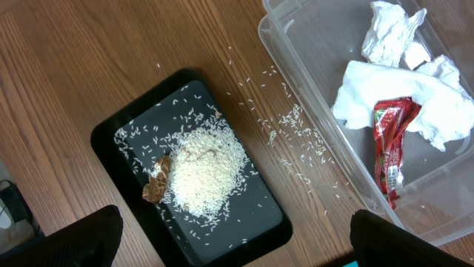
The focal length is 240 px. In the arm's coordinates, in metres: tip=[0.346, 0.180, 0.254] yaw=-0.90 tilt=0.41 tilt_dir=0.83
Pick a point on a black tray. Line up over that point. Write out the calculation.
Black tray: at (262, 226)
Where the gripper would land: (249, 148)
Gap right in the image: about 0.021 m
Gap up in the image: about -0.118 m
Image right, in the arm's axes = (cos(yaw), sin(yaw)) = (cos(-0.90), sin(-0.90)) = (0.622, -0.783)
Image up, in the arm's axes = (-sin(yaw), cos(yaw)) = (0.783, 0.622)
Move = gap right * image right + gap up * image up = 0.021 * (0.622, -0.783) + (-0.118) * (0.783, 0.622) = (-0.079, -0.090) m
Target = tip + move = (0.346, 0.180) + (-0.079, -0.090) = (0.267, 0.090) m
Length of the move = sqrt((-0.079)^2 + (-0.090)^2) = 0.120 m
Lined up before the move (within 0.02 m)? 0.120 >= 0.02, so no
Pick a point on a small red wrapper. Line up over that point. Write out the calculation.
Small red wrapper: at (395, 112)
Where the gripper would land: (249, 148)
Gap right in the image: about 0.181 m
Gap up in the image: about 0.053 m
Image right, in the arm's axes = (cos(yaw), sin(yaw)) = (cos(-0.90), sin(-0.90)) = (0.622, -0.783)
Image up, in the arm's axes = (-sin(yaw), cos(yaw)) = (0.783, 0.622)
Move = gap right * image right + gap up * image up = 0.181 * (0.622, -0.783) + 0.053 * (0.783, 0.622) = (0.154, -0.109) m
Target = tip + move = (0.346, 0.180) + (0.154, -0.109) = (0.500, 0.071) m
Length of the move = sqrt(0.154^2 + (-0.109)^2) = 0.189 m
Lined up before the move (within 0.02 m)? 0.189 >= 0.02, so no
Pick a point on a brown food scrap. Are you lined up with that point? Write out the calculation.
Brown food scrap: at (155, 188)
Where the gripper would land: (249, 148)
Gap right in the image: about -0.134 m
Gap up in the image: about -0.058 m
Image right, in the arm's axes = (cos(yaw), sin(yaw)) = (cos(-0.90), sin(-0.90)) = (0.622, -0.783)
Image up, in the arm's axes = (-sin(yaw), cos(yaw)) = (0.783, 0.622)
Move = gap right * image right + gap up * image up = -0.134 * (0.622, -0.783) + (-0.058) * (0.783, 0.622) = (-0.129, 0.069) m
Target = tip + move = (0.346, 0.180) + (-0.129, 0.069) = (0.217, 0.249) m
Length of the move = sqrt((-0.129)^2 + 0.069^2) = 0.146 m
Lined up (within 0.02 m)? 0.146 >= 0.02, so no
